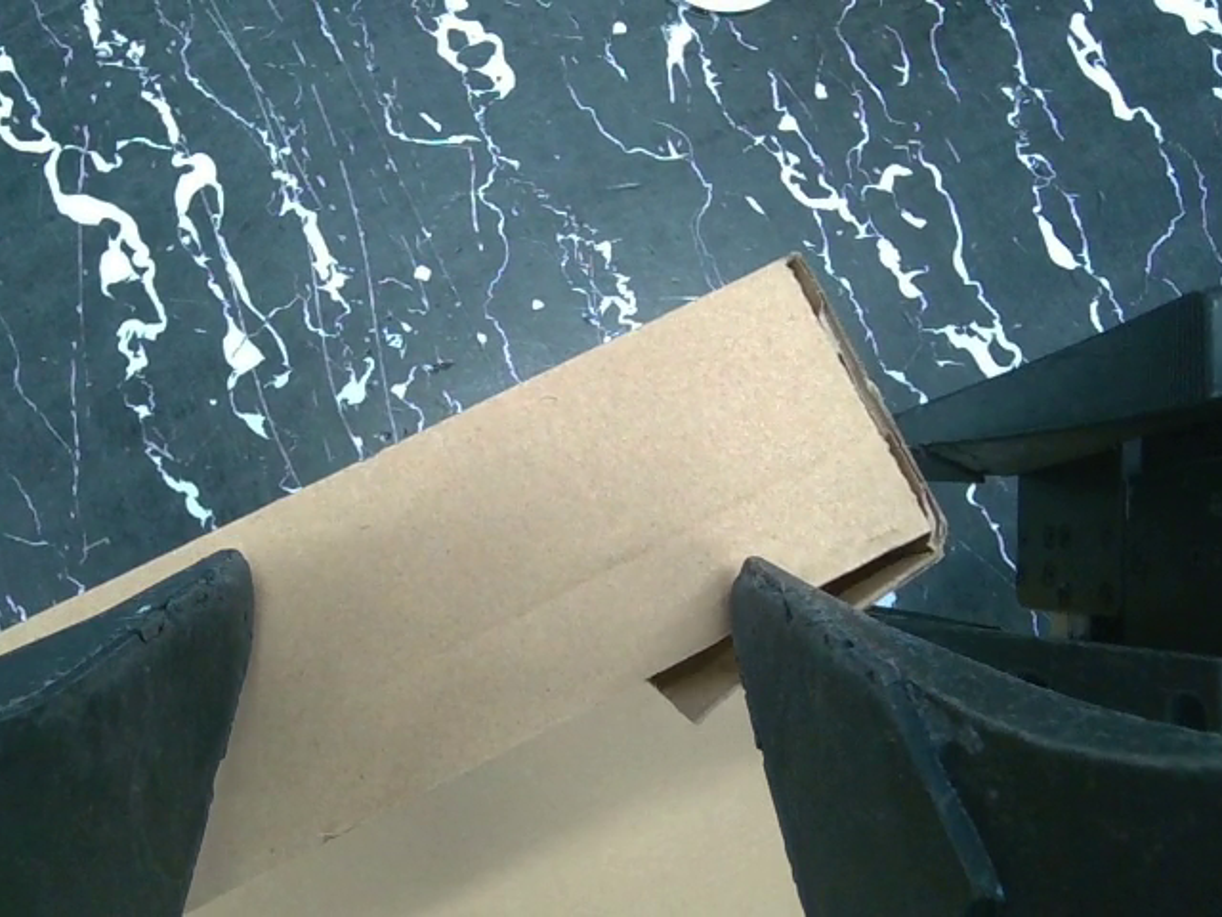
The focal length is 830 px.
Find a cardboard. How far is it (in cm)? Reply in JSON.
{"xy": [493, 574], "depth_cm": 14.9}
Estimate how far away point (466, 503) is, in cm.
15.0
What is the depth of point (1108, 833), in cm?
5.7
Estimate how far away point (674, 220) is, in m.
0.345
